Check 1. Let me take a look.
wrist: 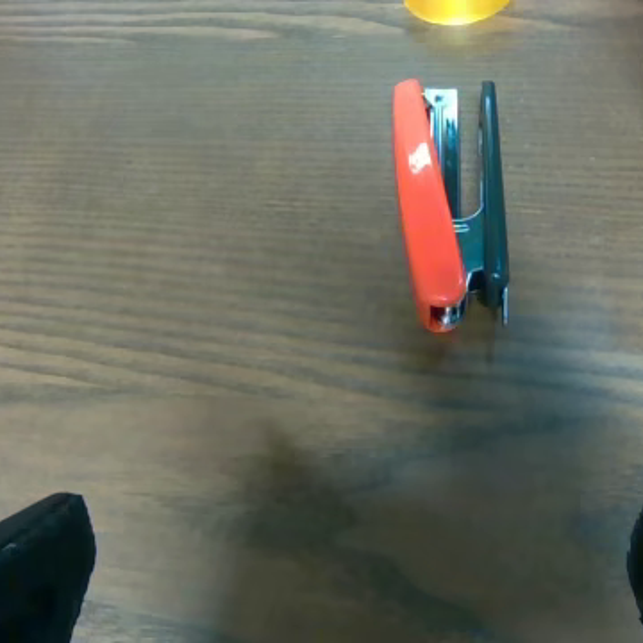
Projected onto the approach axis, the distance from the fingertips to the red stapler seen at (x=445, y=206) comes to 11.7 centimetres.
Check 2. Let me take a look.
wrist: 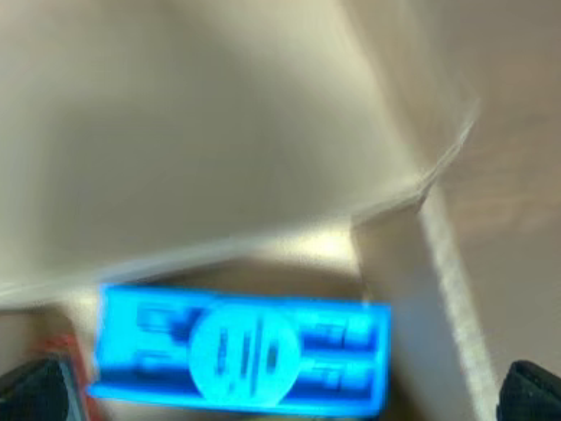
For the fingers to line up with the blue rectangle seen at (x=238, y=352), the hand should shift 1.9 centimetres to the left.
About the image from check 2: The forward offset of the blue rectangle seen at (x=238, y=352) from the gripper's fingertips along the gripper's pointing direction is 10.6 centimetres.
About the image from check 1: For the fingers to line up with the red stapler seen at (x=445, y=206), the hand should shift 3.0 centimetres to the right.
